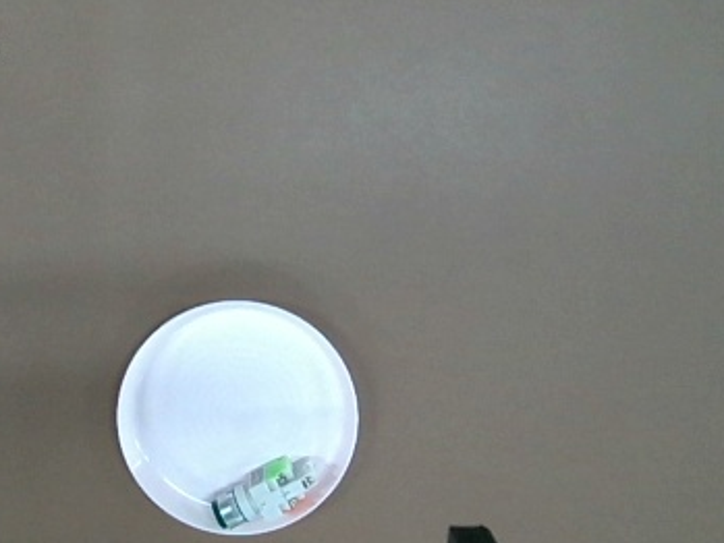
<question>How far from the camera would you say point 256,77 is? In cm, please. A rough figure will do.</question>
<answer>Estimated at 60 cm.</answer>
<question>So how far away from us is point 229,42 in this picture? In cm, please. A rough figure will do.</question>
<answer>Approximately 59 cm.</answer>
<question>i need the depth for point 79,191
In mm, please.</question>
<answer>Approximately 591 mm.</answer>
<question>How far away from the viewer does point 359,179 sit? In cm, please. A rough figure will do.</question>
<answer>I'd say 61 cm.</answer>
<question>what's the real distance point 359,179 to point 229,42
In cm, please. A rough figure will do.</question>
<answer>About 14 cm.</answer>
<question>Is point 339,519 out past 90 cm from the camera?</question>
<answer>No.</answer>
